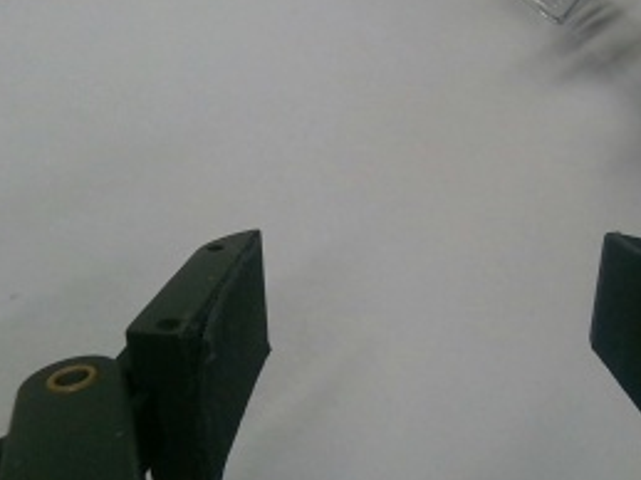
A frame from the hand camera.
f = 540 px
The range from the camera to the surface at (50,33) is 222 mm.
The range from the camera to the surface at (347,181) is 220 mm.
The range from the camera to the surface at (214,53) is 241 mm.
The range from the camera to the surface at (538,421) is 181 mm.
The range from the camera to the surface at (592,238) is 244 mm.
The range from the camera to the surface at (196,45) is 241 mm.
